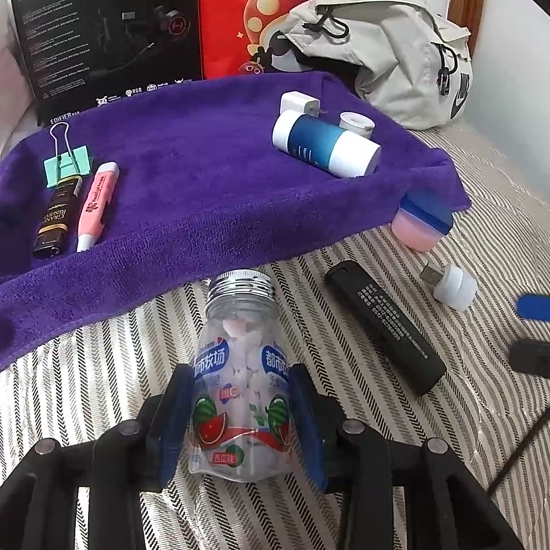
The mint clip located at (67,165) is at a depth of 19 cm.
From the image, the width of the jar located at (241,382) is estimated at 3 cm.
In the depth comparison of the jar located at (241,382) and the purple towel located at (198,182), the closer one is the jar.
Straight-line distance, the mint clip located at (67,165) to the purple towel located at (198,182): 12 cm.
